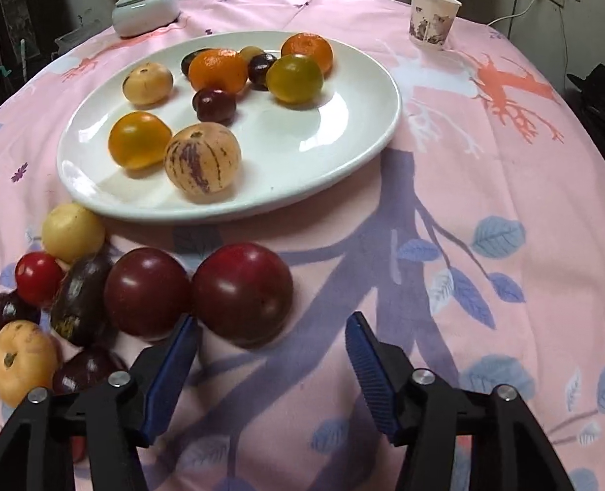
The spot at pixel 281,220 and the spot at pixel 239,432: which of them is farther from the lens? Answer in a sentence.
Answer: The spot at pixel 281,220 is further away.
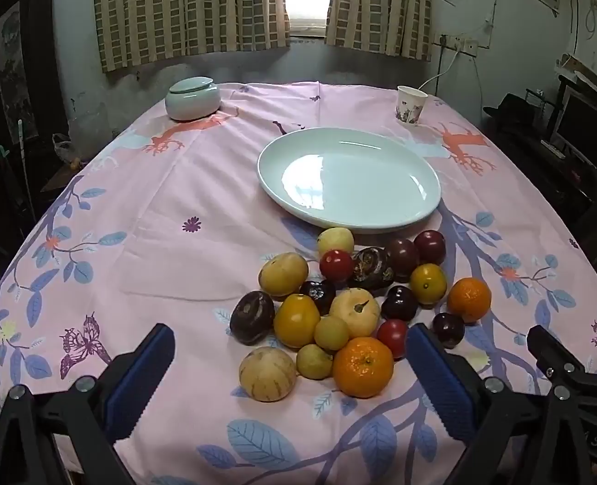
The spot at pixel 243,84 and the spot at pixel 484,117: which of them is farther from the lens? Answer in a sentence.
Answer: The spot at pixel 484,117 is further away.
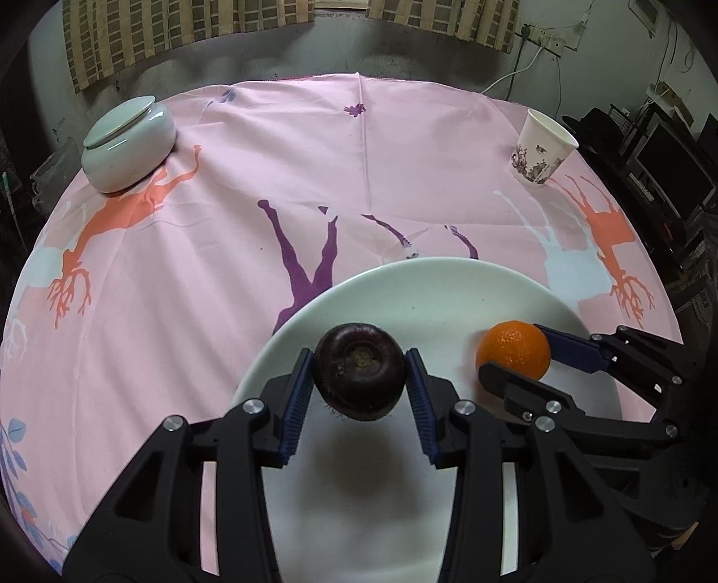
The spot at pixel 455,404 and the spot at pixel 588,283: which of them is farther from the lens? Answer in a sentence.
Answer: The spot at pixel 588,283 is further away.
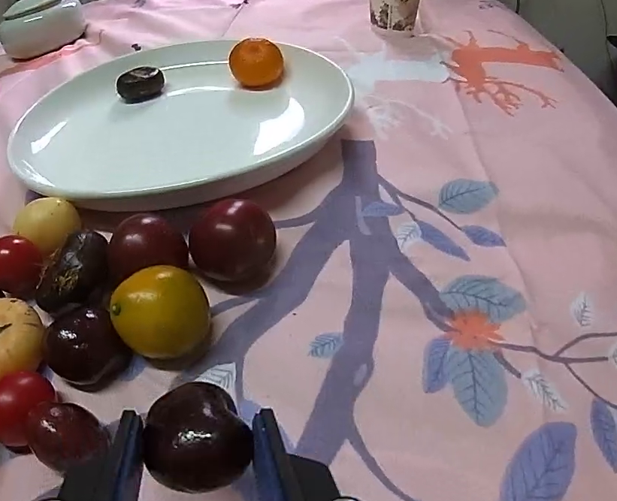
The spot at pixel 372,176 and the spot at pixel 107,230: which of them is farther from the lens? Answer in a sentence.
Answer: The spot at pixel 372,176 is further away.
